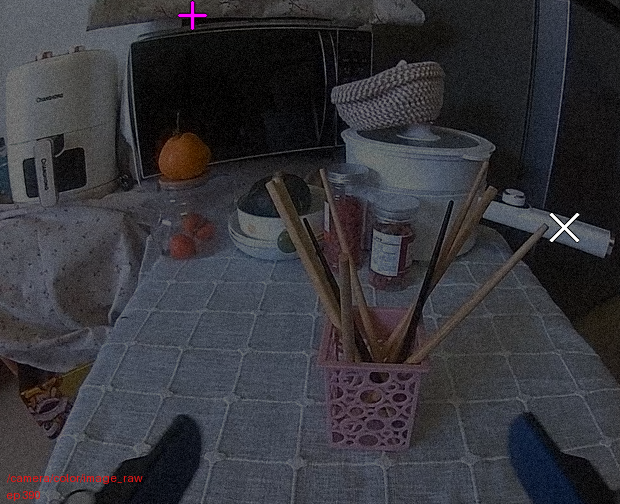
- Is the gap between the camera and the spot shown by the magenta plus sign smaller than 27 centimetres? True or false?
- false
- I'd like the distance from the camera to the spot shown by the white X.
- 48.1 centimetres
